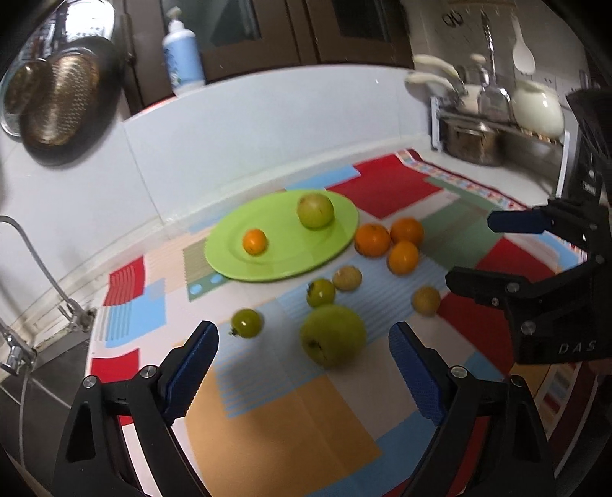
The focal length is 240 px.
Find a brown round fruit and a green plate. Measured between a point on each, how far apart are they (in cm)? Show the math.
Brown round fruit: pixel (347, 278), depth ≈ 21.7 cm
Green plate: pixel (296, 249), depth ≈ 29.4 cm
Difference across the image ≈ 5.8 cm
Depth difference = 29.4 − 21.7 = 7.7 cm
Straight-line distance = √(difference across the image² + depth difference²) = √(5.8² + 7.7²) = 9.6 cm
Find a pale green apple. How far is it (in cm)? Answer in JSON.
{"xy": [332, 335], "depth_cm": 14.8}
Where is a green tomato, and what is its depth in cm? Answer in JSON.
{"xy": [247, 323], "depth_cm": 19.8}
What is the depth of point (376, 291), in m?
0.222
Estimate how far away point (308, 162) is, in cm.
43.9
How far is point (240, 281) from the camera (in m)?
0.272
